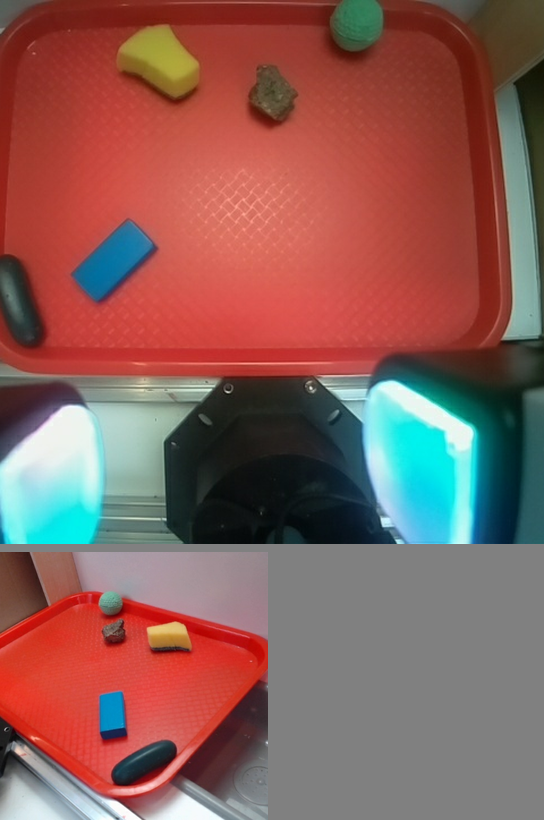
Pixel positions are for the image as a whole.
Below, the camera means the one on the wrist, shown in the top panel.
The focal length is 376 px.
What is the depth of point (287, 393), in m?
0.29
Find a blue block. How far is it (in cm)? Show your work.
Location: (114, 259)
Edge pixels: (83, 290), (143, 232)
Apparent size = √((143 − 83)² + (290 − 232)²) = 83 px
True size ≈ 6.8 cm
Depth = focal length × true size / apparent size = 376 × 6.8 / 83 = 30.8 cm
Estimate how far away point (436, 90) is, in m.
0.33
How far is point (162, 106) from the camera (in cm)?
32.2
